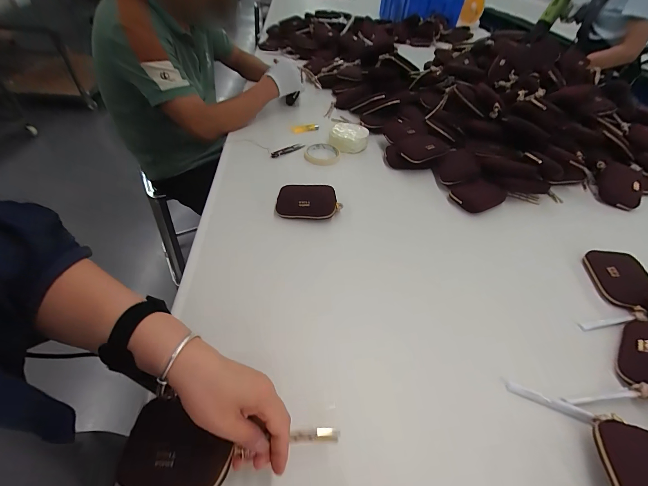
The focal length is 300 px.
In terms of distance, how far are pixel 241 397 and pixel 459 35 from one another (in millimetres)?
2340

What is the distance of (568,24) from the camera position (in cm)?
145.3

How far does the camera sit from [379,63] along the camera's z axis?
1048 millimetres

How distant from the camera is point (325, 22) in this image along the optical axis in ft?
4.55

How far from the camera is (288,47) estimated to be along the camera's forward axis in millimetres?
1338

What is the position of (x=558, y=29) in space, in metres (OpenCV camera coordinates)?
(1.164, -1.058, 1.478)

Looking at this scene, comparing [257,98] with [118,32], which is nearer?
[118,32]

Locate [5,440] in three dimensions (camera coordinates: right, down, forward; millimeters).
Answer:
(-210, 130, 196)

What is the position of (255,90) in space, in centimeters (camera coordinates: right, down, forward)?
(-19.6, -43.5, 84.7)

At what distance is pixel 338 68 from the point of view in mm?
1103

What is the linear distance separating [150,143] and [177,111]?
0.649 feet

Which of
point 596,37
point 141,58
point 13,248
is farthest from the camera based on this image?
point 596,37

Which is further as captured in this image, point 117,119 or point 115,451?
point 117,119

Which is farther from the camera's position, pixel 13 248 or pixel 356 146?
pixel 356 146

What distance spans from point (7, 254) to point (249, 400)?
23.9cm

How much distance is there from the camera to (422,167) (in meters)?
0.73

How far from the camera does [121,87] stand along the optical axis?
2.543 ft

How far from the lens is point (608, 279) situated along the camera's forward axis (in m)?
0.52

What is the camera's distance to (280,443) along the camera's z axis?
0.28 meters

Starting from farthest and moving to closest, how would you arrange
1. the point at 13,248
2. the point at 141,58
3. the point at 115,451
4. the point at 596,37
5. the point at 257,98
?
the point at 596,37 > the point at 257,98 > the point at 141,58 > the point at 115,451 > the point at 13,248

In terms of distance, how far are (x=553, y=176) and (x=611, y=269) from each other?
0.28m

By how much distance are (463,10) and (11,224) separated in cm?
252.8

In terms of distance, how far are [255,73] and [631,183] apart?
109.1 centimetres
